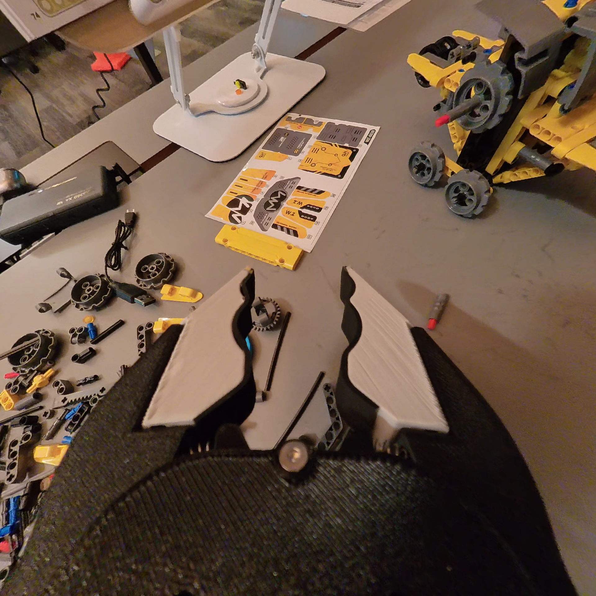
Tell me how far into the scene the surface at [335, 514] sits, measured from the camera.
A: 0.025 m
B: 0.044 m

B

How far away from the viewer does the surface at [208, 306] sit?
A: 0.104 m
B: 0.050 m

A

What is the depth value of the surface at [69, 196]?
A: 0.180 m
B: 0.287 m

B

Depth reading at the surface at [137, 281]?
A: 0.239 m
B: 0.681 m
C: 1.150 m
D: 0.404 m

A

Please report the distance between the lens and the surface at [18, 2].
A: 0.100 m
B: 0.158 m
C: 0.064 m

B

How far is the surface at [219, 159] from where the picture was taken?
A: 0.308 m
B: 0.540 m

A

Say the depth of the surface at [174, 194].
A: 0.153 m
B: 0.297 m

B

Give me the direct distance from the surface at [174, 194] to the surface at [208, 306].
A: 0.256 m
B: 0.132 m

A

